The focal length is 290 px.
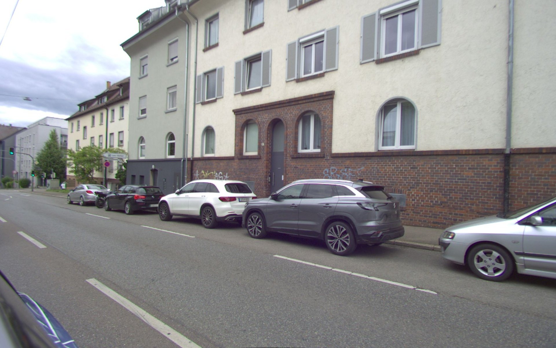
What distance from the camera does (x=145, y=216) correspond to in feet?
44.5

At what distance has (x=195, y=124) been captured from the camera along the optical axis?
17527 millimetres

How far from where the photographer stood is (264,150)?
13643 mm

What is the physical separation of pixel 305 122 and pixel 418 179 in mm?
5430

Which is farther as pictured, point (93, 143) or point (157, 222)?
point (93, 143)

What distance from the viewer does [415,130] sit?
9.49 m

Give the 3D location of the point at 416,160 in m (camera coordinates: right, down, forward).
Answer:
(4.55, -0.39, 9.19)

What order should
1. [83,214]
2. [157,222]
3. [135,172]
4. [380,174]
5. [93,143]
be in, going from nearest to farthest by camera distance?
[380,174], [157,222], [83,214], [135,172], [93,143]

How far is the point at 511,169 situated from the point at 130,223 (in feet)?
39.8

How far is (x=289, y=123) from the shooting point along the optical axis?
1273 cm

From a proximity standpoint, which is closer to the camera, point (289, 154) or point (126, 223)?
point (126, 223)

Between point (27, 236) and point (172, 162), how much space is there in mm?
11854

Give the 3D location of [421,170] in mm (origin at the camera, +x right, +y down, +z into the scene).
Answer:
(4653, -82, 9120)

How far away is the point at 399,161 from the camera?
9.57 meters

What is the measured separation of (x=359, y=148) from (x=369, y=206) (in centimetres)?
511

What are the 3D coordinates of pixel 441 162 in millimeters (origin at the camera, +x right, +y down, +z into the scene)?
(5092, -300, 8752)

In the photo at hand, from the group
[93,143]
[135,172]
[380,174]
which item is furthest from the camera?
[93,143]

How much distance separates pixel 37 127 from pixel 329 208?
74.6 metres

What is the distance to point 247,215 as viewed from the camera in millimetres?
8207

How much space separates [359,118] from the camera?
10593mm

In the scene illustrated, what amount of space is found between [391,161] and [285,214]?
183 inches

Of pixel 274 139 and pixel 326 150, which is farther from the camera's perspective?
pixel 274 139

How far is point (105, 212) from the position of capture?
586 inches
